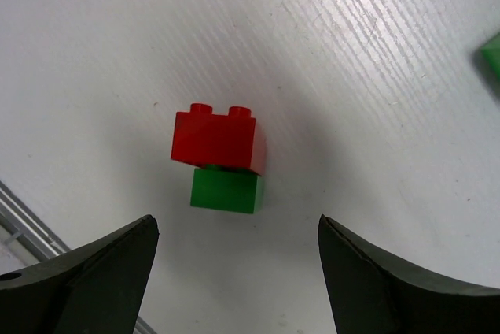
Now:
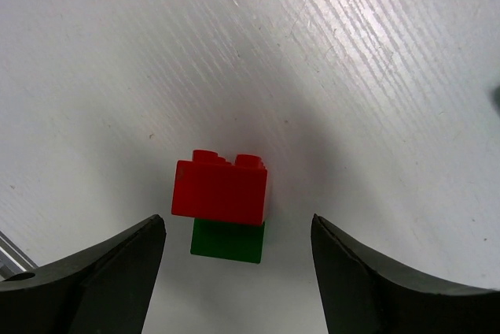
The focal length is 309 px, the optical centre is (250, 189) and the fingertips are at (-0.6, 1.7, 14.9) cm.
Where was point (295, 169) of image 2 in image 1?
[288, 133]
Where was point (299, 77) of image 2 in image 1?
[290, 44]
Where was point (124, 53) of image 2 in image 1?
[130, 27]
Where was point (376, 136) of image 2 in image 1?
[362, 100]
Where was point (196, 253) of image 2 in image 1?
[196, 205]
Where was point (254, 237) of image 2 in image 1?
[248, 186]
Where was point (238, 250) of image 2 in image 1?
[234, 199]
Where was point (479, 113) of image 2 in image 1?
[460, 75]
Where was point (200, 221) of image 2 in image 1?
[199, 172]
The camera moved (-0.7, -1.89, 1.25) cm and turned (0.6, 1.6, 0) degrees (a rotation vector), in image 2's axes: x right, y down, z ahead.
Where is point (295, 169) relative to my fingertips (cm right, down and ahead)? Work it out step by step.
In image 1: (288, 133)
Lens distortion: small
With the camera's turn undone = (288, 133) rotated by (-0.6, -1.6, 0) degrees = (279, 137)
Disparity in y = 137 - 169 = -32 px
Pixels from centre = 137 - 189 = -52 px
Depth = (focal length × move down - pixels from centre × move ahead) / disparity = (309 × (-1.89) - (-52) × 1.25) / (-32) = (-584.01 - (-65)) / (-32) = -519.01 / (-32) = 16.2 cm
Right of the camera = (x - centre x) × depth / focal length = (295 - 250) × 16.2 / 309 = 2.4 cm
Down from the camera = (y - centre y) × depth / focal length = (169 - 189) × 16.2 / 309 = -1.0 cm
Offset = (right, down, depth) - fingertips = (2.4, -1.0, 16.2) - (-0.6, 1.7, 14.9) = (3.0, -2.7, 1.3) cm
Would the fingertips close on that exact spot? no
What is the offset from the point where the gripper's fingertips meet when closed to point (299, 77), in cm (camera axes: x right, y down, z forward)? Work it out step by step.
In image 1: (290, 44)
Lens distortion: small
With the camera's turn undone = (290, 44) rotated by (-0.6, -1.6, 0) degrees = (281, 48)
Disparity in y = 48 - 77 = -29 px
Pixels from centre = 48 - 189 = -141 px
Depth = (focal length × move down - pixels from centre × move ahead) / disparity = (309 × (-1.89) - (-141) × 1.25) / (-29) = (-584.01 - (-176.25)) / (-29) = -407.76 / (-29) = 14.1 cm
Right of the camera = (x - centre x) × depth / focal length = (299 - 250) × 14.1 / 309 = 2.2 cm
Down from the camera = (y - centre y) × depth / focal length = (77 - 189) × 14.1 / 309 = -5.1 cm
Offset = (right, down, depth) - fingertips = (2.2, -5.1, 14.1) - (-0.6, 1.7, 14.9) = (2.8, -6.8, -0.8) cm
Would the fingertips close on that exact spot? no
